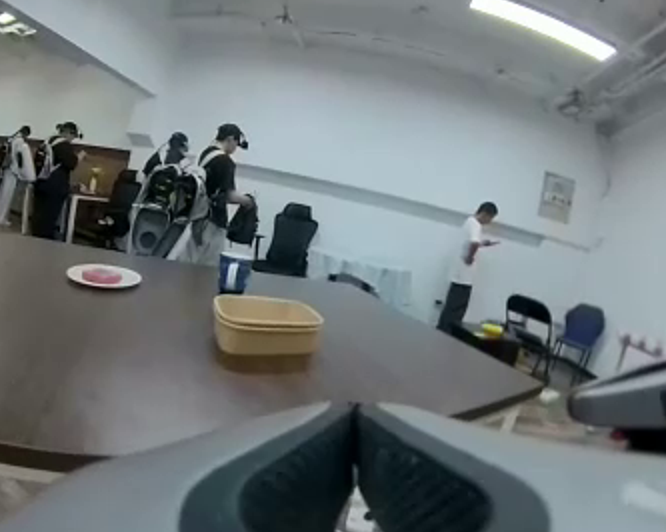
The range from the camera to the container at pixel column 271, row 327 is 0.46 m.
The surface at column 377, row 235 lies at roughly 3.40 m from the camera.
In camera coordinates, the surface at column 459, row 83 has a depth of 3.01 m.
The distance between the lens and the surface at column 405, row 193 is 3.26 m.
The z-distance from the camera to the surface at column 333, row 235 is 3.46 m.
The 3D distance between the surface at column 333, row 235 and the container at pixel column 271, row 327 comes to 3.04 m.
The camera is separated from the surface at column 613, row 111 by 2.46 m.
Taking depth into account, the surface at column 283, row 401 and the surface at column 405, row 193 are 3.19 m apart.
